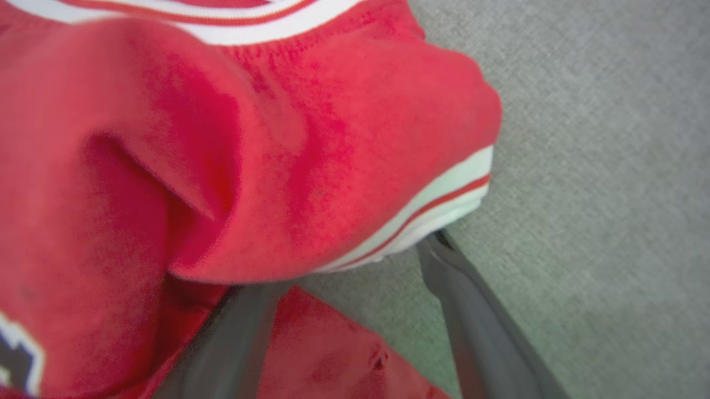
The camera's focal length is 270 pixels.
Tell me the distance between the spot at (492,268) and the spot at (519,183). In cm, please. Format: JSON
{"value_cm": 3.1}
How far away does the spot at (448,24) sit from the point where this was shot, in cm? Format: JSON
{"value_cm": 9.4}
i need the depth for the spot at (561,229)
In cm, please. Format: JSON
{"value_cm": 9.5}
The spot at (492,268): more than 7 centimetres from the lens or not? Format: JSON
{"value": true}
